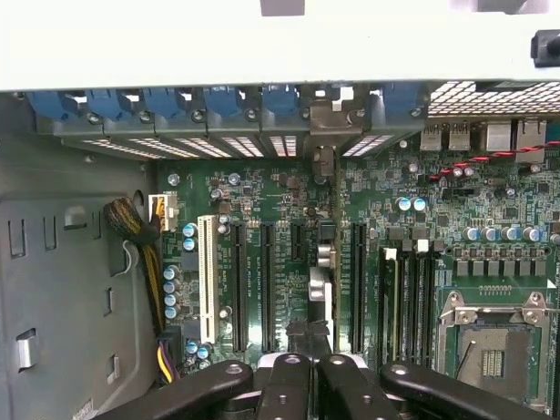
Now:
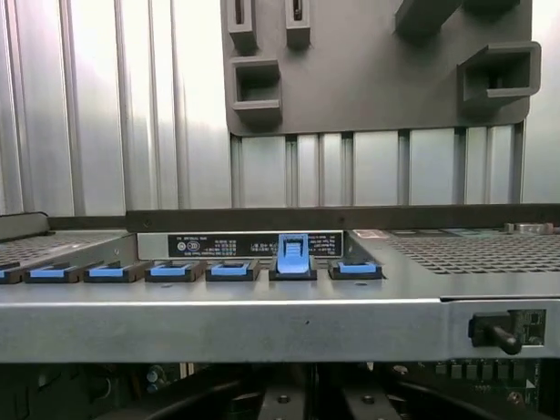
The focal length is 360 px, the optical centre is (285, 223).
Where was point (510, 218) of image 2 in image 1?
hidden
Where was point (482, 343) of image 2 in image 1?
[545, 63]
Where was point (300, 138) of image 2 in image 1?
hidden
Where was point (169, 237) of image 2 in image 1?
hidden
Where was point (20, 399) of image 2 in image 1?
[49, 225]
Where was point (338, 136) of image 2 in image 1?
hidden
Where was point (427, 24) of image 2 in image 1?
out of view
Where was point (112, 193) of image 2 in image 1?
hidden
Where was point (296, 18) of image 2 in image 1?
out of view
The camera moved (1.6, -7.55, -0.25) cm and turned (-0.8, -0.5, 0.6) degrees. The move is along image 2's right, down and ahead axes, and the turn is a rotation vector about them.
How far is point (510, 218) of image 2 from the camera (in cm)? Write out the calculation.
Same point in image 1: hidden, so can't triangulate
Depth ≈ 23.9 cm
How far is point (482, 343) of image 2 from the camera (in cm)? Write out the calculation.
Same point in image 1: (545, 63)
Lens distortion: small
Without the rotation = (545, 63) rotated by (0.8, 0.5, -0.6) degrees = (550, 53)
Parallax in y = 53 − 343 = -290 px
Pixels from centre = 53 − 223 = -170 px
Depth = (focal length × move down − pixels from centre × move ahead) / parallax = (360 × (-7.55) − (-170) × (-0.25)) / (-290) = (-2718 − 42.5) / (-290) = -2760.5 / (-290) = 9.5 cm
